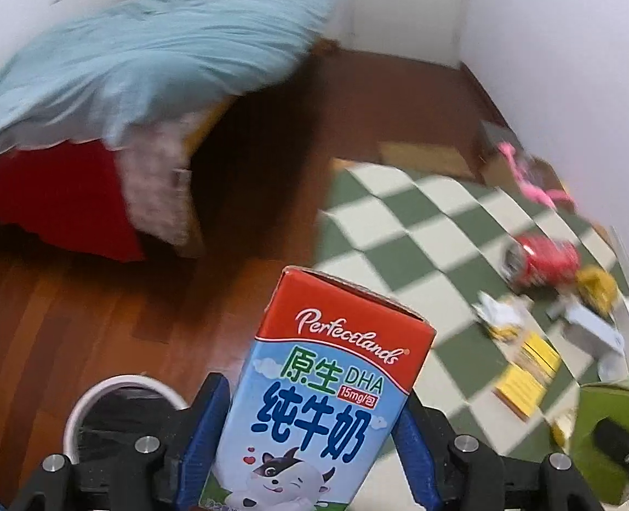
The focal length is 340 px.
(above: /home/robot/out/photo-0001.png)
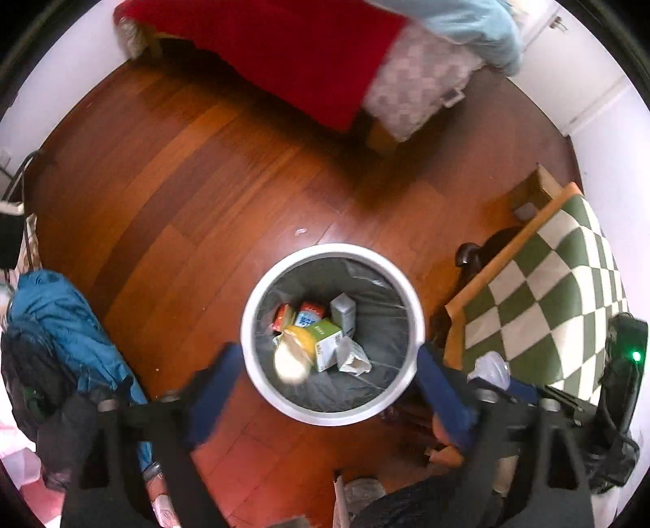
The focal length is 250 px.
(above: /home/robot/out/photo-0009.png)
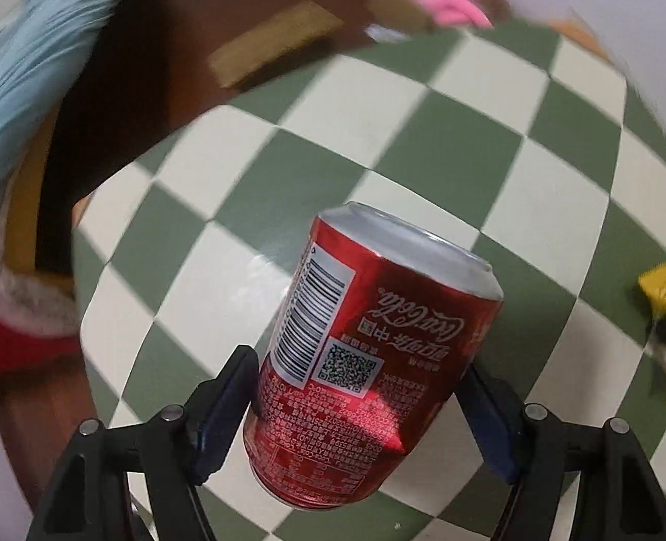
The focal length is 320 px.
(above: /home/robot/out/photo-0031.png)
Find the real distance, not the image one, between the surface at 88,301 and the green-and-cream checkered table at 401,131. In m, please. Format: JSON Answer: {"estimate_m": 0.288}
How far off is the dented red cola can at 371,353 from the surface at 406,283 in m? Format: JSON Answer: {"estimate_m": 0.021}
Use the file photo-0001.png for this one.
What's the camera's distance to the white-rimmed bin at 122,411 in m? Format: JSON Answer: {"estimate_m": 0.501}
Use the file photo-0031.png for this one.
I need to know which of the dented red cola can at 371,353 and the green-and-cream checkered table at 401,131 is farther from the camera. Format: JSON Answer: {"estimate": "green-and-cream checkered table"}
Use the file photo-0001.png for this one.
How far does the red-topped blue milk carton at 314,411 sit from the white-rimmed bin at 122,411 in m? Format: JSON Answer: {"estimate_m": 0.600}
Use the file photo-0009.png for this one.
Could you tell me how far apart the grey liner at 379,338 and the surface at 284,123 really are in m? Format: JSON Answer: {"estimate_m": 0.698}
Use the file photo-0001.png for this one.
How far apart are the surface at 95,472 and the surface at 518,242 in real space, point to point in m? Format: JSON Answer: {"estimate_m": 0.459}
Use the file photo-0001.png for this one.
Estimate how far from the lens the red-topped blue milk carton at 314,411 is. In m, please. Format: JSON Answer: {"estimate_m": 0.084}
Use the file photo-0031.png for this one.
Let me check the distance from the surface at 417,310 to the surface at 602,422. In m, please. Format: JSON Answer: {"estimate_m": 0.186}
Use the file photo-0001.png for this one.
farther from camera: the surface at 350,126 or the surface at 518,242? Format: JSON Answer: {"estimate": "surface at 350,126"}
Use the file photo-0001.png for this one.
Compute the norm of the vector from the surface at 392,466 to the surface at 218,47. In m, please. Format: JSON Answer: {"estimate_m": 0.827}
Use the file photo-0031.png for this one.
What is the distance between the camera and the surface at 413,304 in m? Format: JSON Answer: {"estimate_m": 0.076}
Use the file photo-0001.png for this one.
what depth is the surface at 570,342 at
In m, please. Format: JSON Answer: {"estimate_m": 0.353}
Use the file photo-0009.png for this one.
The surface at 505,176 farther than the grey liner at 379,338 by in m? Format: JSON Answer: {"estimate_m": 0.412}
